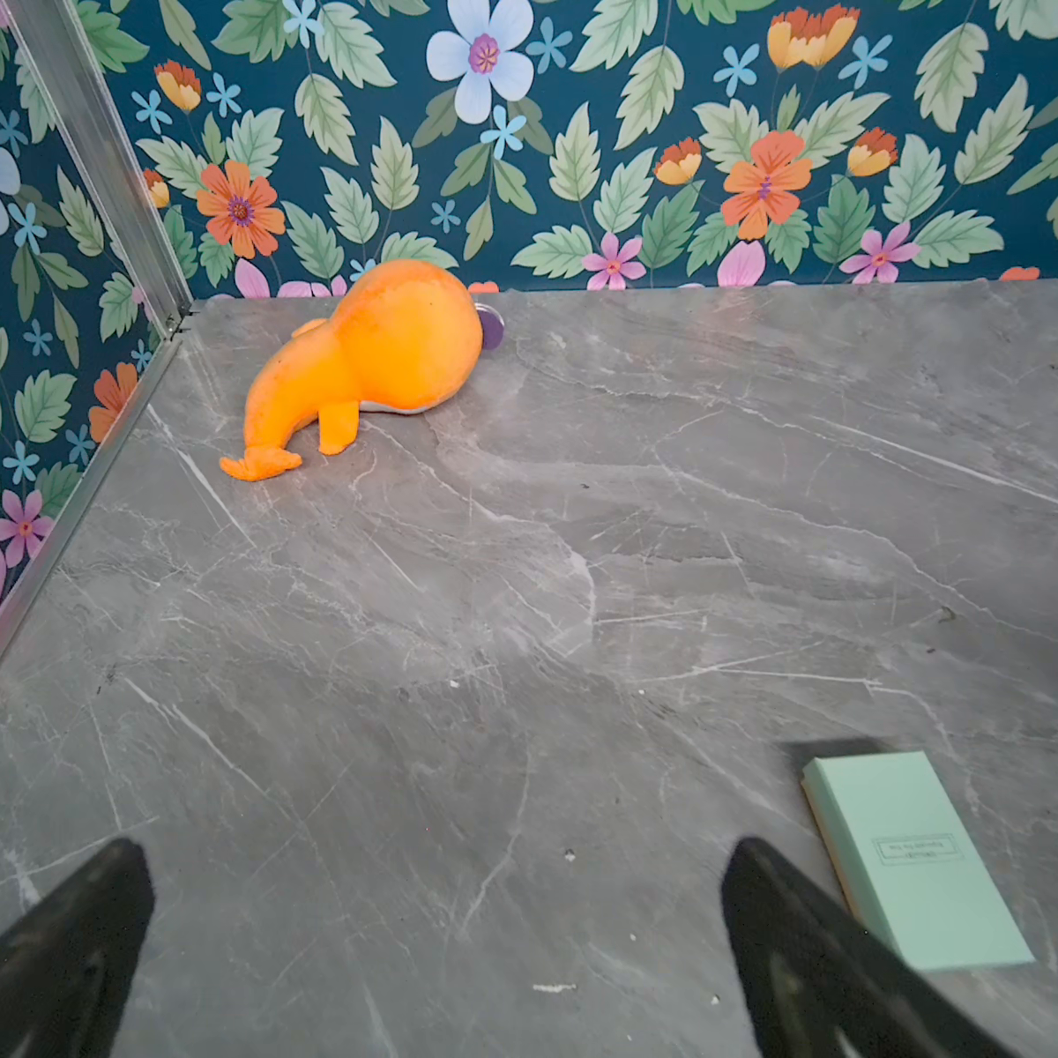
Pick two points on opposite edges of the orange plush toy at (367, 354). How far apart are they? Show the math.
Real size ≈ 19.2 cm
Opposite edges: (245, 416), (474, 302)
Size in the image = √((474 - 245)² + (416 - 302)²) = 256 px
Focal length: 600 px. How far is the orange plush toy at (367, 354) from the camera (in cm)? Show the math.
Distance from the camera = focal length · real size / size in the image = 600 · 19.2 / 256 = 45.0 cm
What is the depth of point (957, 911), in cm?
24.4
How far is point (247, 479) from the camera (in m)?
0.455
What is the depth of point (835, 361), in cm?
48.7
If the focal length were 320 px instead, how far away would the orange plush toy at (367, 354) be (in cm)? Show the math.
Distance from the camera = focal length · real size / size in the image = 320 · 19.2 / 256 = 24.0 cm
